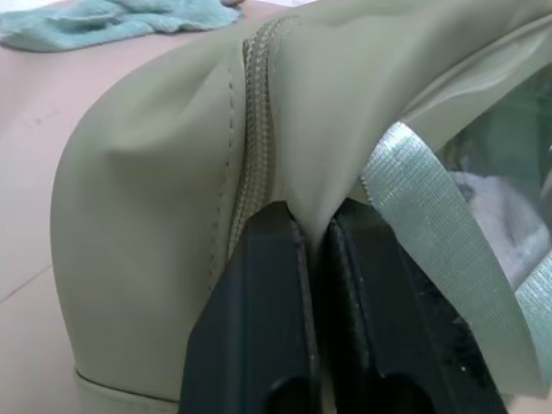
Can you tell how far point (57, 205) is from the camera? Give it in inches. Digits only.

4.9

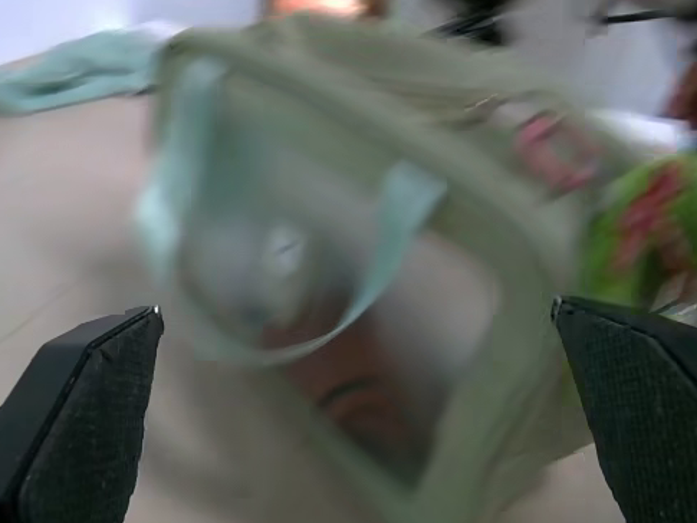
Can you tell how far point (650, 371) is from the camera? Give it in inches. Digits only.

3.0

